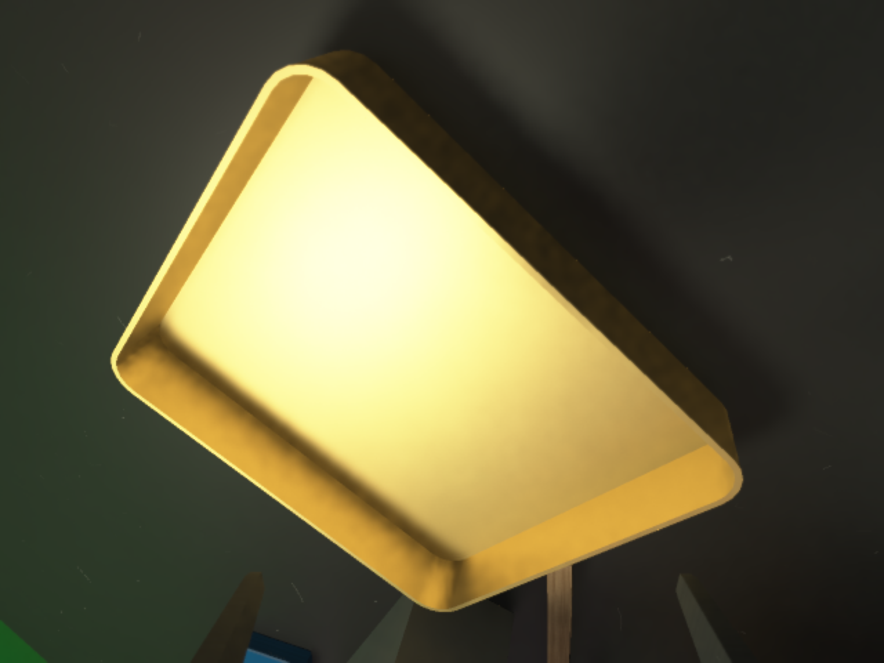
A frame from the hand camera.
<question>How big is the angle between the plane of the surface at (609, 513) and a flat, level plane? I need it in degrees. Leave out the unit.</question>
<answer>90</answer>
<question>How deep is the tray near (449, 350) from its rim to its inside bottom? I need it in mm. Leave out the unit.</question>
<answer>21</answer>
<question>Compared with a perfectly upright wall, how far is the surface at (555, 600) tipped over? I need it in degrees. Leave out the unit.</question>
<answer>90</answer>
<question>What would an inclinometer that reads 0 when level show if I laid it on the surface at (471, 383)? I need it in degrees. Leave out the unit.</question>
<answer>0</answer>
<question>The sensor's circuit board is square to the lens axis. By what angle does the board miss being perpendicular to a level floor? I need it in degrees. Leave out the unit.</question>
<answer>53</answer>
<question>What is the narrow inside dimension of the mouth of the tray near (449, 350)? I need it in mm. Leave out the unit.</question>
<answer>130</answer>
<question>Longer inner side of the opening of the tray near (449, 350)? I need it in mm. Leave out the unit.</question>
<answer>149</answer>
